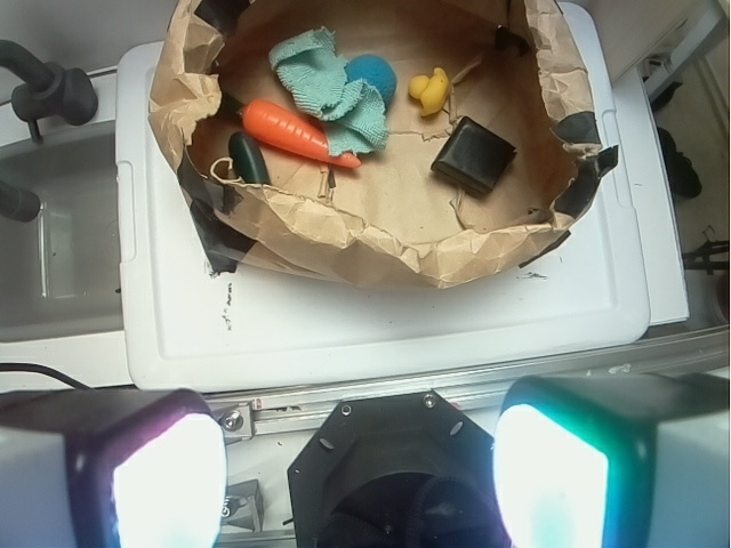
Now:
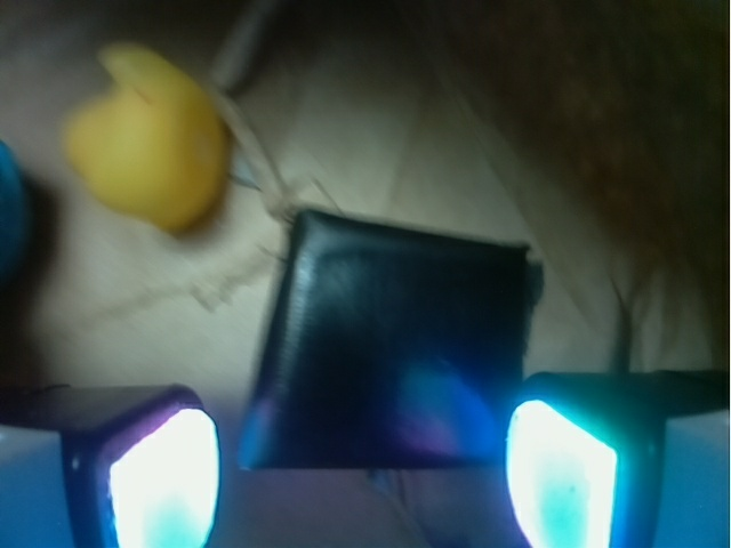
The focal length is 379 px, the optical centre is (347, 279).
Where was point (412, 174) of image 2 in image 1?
[494, 126]
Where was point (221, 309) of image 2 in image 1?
[426, 142]
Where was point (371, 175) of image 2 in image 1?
[482, 122]
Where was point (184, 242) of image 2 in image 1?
[423, 120]
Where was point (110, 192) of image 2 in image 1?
[423, 98]
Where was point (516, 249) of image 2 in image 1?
[511, 146]
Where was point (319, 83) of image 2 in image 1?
[477, 90]
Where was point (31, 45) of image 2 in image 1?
[397, 45]
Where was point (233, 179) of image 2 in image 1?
[443, 109]
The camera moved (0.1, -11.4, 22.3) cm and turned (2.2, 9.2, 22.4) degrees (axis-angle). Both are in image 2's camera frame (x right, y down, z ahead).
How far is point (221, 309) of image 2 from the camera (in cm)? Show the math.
Same point in image 1: (426, 142)
Lens distortion: small
Corrected for the turn = (426, 142) rotated by (-2.2, -9.2, -22.4) degrees = (311, 151)
Shift in y = 151 - 309 = -158 px
Pixels from centre = 151 - 279 = -128 px
Depth = (focal length * move down - pixels from centre * move ahead) / shift = (379 * (-11.4) - (-128) * 22.3) / (-158) = (-4320.6 - (-2854.4)) / (-158) = -1466.2 / (-158) = 9.3 cm
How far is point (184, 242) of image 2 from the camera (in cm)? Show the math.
Same point in image 1: (423, 120)
Lens distortion: small
Corrected for the turn = (423, 120) rotated by (-2.2, -9.2, -22.4) degrees = (300, 133)
Shift in x = 300 - 184 = 116 px
Pixels from centre = 300 - 347 = -47 px
Depth = (focal length * move right - pixels from centre * move ahead) / shift = (379 * 0.1 - (-47) * 22.3) / 116 = (37.9 - (-1048.1)) / 116 = 1086 / 116 = 9.4 cm
